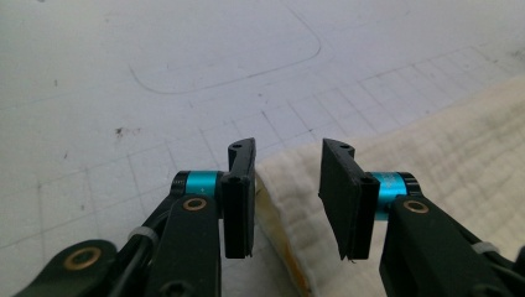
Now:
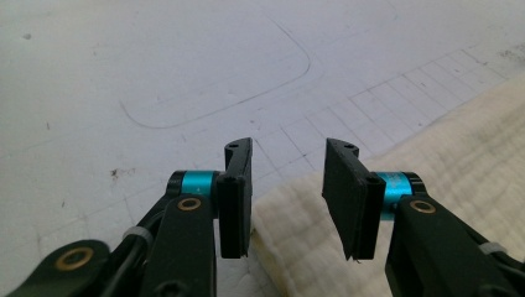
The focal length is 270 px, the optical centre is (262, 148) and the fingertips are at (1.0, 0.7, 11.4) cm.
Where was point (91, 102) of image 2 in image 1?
[100, 64]
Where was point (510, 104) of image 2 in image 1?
[520, 95]
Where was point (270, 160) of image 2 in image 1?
[277, 132]
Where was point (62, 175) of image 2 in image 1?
[67, 129]
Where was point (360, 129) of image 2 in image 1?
[368, 110]
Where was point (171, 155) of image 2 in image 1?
[177, 119]
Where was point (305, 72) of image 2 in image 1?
[315, 54]
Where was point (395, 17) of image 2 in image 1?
[407, 12]
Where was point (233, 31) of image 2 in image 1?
[246, 11]
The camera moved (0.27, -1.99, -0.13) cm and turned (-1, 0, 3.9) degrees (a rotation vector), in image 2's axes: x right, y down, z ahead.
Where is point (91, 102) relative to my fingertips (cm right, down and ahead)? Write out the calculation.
Match in image 1: (100, 64)
Lens distortion: small
With the camera's turn undone = (100, 64) rotated by (1, 0, -3.9) degrees = (94, 70)
Shift in y = 70 - 102 = -32 px
Pixels from centre = 70 - 148 = -78 px
Depth = (focal length × move down - pixels from centre × move ahead) / shift = (270 × (-1.99) - (-78) × (-0.13)) / (-32) = (-537.3 - 10.14) / (-32) = -547.44 / (-32) = 17.1 cm
Right of the camera ≈ -11.0 cm
Down from the camera ≈ -3.0 cm
Offset = (right, down, depth) - fingertips = (-11.0, -3.0, 17.1) - (1.0, 0.7, 11.4) = (-12.0, -3.7, 5.7) cm
Would the fingertips close on that exact spot? no
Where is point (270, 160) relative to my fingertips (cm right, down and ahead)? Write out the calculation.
Match in image 1: (277, 132)
Lens distortion: small
With the camera's turn undone = (277, 132) rotated by (1, 0, -3.9) degrees = (276, 126)
Shift in y = 126 - 160 = -34 px
Pixels from centre = 126 - 148 = -22 px
Depth = (focal length × move down - pixels from centre × move ahead) / shift = (270 × (-1.99) - (-22) × (-0.13)) / (-34) = (-537.3 - 2.86) / (-34) = -540.16 / (-34) = 15.9 cm
Right of the camera = (x - centre x) × depth / focal length = (270 - 262) × 15.9 / 270 = 0.5 cm
Down from the camera = (y - centre y) × depth / focal length = (160 - 148) × 15.9 / 270 = 0.7 cm
Offset = (right, down, depth) - fingertips = (0.5, 0.7, 15.9) - (1.0, 0.7, 11.4) = (-0.5, 0.0, 4.5) cm
Would the fingertips close on that exact spot? no
